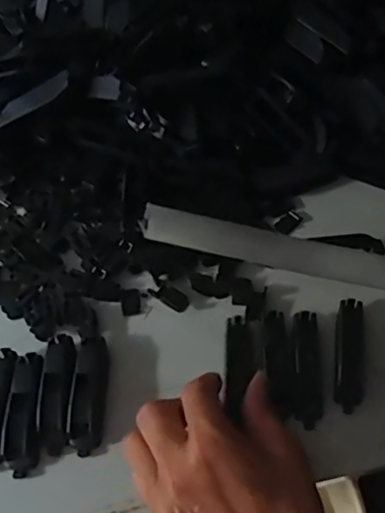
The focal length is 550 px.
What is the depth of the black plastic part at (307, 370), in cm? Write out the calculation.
Edges: (304, 310), (309, 430)
Actual size ≈ 7.9 cm
Size in pixels = √((309 - 304)² + (430 - 310)²) = 120 px
Depth = focal length × actual size / size in pixels = 550 × 7.9 / 120 = 36.2 cm
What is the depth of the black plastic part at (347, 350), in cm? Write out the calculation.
Edges: (349, 298), (347, 414)
Actual size ≈ 7.6 cm
Size in pixels = √((349 - 347)² + (414 - 298)²) = 116 px
Depth = focal length × actual size / size in pixels = 550 × 7.6 / 116 = 36.0 cm
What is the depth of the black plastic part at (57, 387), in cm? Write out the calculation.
Edges: (62, 334), (49, 456)
Actual size ≈ 7.8 cm
Size in pixels = √((62 - 49)² + (456 - 334)²) = 123 px
Depth = focal length × actual size / size in pixels = 550 × 7.8 / 123 = 34.9 cm
